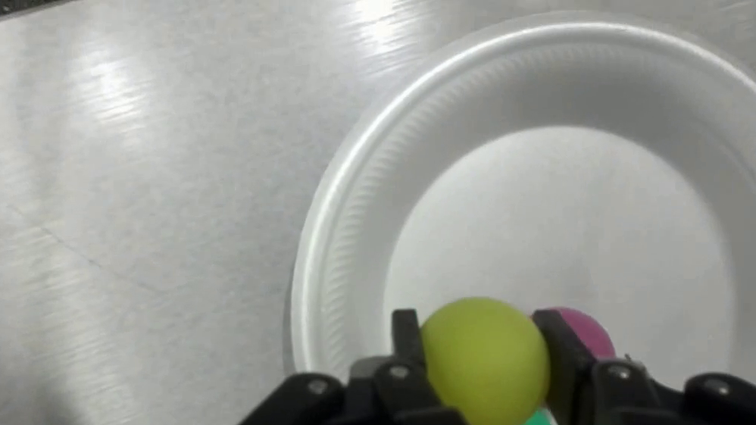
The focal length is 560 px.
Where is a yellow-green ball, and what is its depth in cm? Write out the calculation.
Position in the image: (487, 357)
Edges: (448, 304), (527, 419)
Size in pixels = sqrt((527 - 448)^2 + (419 - 304)^2) = 140 px
Physical size ≈ 3.7 cm
Distance from the camera = focal length * physical size / size in pixels = 560 * 3.7 / 140 = 14.8 cm
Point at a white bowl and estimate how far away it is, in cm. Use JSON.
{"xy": [585, 173], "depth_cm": 22.9}
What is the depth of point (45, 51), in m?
0.209
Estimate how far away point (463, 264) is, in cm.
22.6
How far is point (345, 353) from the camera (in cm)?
20.8
